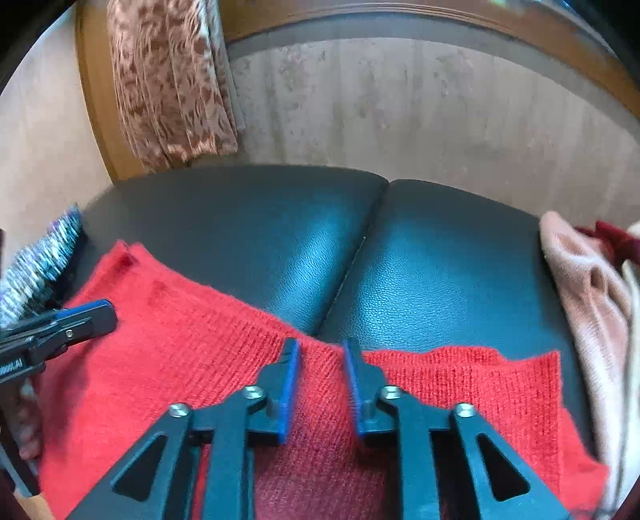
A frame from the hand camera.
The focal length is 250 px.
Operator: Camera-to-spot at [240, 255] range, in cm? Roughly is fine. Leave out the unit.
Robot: 25
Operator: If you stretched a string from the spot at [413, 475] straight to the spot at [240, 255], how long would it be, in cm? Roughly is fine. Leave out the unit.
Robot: 24
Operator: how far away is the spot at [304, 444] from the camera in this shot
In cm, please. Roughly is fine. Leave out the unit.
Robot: 10
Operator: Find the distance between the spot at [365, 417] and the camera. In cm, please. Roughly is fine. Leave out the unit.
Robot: 7
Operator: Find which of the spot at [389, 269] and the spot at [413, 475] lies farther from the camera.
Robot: spot at [389, 269]
